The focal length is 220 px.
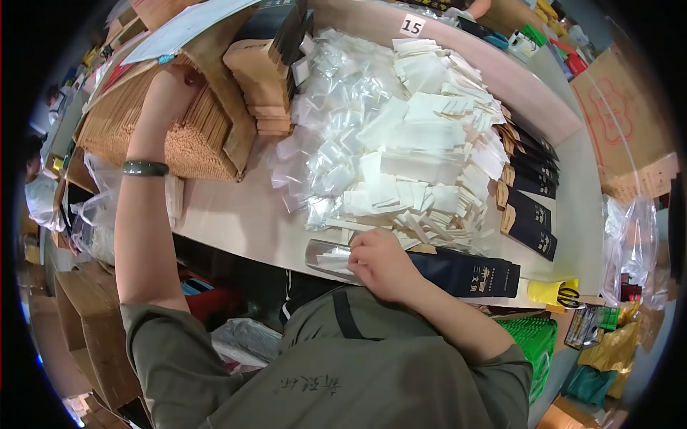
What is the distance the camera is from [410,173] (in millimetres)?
371

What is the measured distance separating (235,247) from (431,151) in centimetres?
42.5

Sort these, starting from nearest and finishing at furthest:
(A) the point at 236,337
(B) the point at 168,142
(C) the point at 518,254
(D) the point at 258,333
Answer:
(B) the point at 168,142 < (C) the point at 518,254 < (A) the point at 236,337 < (D) the point at 258,333

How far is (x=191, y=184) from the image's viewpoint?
0.426m

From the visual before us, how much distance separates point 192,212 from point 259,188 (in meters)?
0.187

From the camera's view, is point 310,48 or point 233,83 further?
point 310,48

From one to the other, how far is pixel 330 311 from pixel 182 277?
866mm

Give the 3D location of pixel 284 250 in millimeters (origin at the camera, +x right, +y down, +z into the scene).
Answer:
(-131, 47, 427)

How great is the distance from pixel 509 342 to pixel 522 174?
0.480 metres

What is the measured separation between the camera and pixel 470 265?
371 mm

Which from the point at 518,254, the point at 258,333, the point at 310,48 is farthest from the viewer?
the point at 258,333

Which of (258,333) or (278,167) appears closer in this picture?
(278,167)

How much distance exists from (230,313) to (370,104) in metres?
1.018

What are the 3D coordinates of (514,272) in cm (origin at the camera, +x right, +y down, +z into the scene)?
(38.2, 10.4, 39.7)

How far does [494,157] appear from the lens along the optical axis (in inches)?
16.06

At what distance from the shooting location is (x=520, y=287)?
0.454 metres

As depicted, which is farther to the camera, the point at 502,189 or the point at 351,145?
the point at 502,189

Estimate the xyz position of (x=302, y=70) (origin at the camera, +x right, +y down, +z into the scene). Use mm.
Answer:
(-92, -308, 343)

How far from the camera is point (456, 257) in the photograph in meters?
0.383

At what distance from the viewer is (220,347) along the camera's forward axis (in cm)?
52.3

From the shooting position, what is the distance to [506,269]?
1.296 ft

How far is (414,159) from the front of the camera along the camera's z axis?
34.7cm

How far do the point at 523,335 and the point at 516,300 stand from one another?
30.2 centimetres
